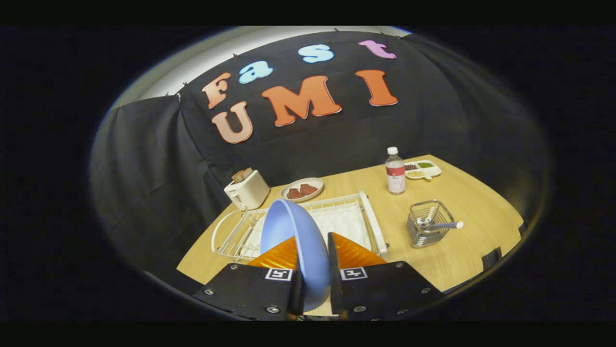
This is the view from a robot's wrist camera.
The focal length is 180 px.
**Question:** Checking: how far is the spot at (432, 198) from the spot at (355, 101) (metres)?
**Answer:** About 0.461 m.

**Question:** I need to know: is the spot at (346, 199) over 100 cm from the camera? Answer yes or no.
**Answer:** no

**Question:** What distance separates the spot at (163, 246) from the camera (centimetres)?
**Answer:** It's 67.0 cm away.

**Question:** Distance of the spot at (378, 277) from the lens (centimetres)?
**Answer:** About 7.5 cm.

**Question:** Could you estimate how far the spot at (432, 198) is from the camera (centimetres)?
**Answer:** It's 35.4 cm away.

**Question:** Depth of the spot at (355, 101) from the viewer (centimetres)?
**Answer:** Around 55.8 cm.

